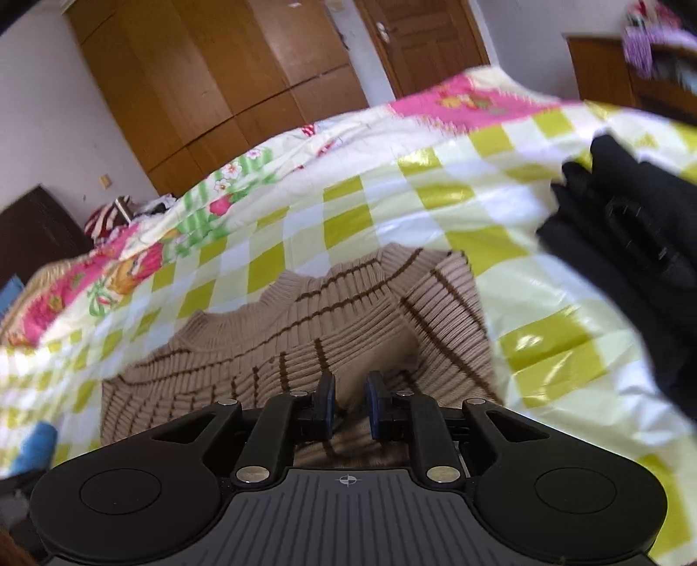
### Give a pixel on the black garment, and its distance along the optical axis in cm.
(627, 243), 14.0 centimetres

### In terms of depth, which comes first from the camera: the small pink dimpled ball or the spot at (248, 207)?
not in frame

